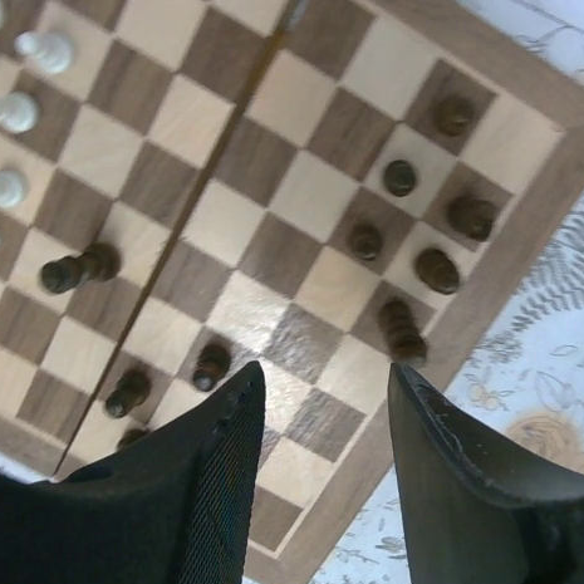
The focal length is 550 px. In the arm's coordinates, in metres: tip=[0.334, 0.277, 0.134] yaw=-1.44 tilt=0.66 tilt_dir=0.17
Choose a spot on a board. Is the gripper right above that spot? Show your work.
Board: at (234, 109)
Where the gripper would land: (337, 299)
Error right in the image ≈ -0.043 m
Error up in the image ≈ 0.083 m
Image right, in the arm's axes = (cos(yaw), sin(yaw)) = (cos(-1.44), sin(-1.44)) = (0.130, -0.991)
Image up, in the arm's axes = (-sin(yaw), cos(yaw)) = (0.991, 0.130)
Move = error right × image right + error up × image up = -0.043 × (0.130, -0.991) + 0.083 × (0.991, 0.130) = (0.077, 0.053) m
Goal = tip + move = (0.334, 0.277) + (0.077, 0.053) = (0.411, 0.330) m
Length of the move = √(0.077² + 0.053²) = 0.093 m
Lined up (within 0.02 m)? 0.093 ≥ 0.02, so no
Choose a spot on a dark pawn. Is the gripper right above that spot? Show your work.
Dark pawn: at (72, 270)
Where the gripper would land: (337, 299)
Error right in the image ≈ -0.101 m
Error up in the image ≈ 0.020 m
Image right, in the arm's axes = (cos(yaw), sin(yaw)) = (cos(-1.44), sin(-1.44)) = (0.130, -0.991)
Image up, in the arm's axes = (-sin(yaw), cos(yaw)) = (0.991, 0.130)
Move = error right × image right + error up × image up = -0.101 × (0.130, -0.991) + 0.020 × (0.991, 0.130) = (0.007, 0.103) m
Goal = tip + move = (0.334, 0.277) + (0.007, 0.103) = (0.341, 0.380) m
Length of the move = √(0.007² + 0.103²) = 0.103 m
Lined up (within 0.02 m)? 0.103 ≥ 0.02, so no
